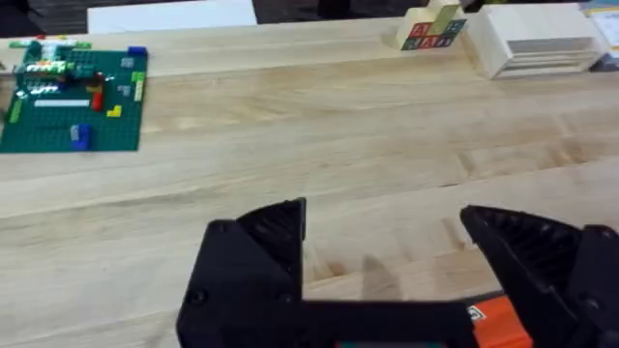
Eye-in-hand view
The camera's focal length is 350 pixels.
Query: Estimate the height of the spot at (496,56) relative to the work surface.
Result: Its height is 1.2 in.
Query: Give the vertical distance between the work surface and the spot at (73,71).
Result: Its height is 1.5 in.
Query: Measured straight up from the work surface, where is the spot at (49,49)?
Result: It's 1.7 in up.
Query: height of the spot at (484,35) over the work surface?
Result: Its height is 1.1 in.
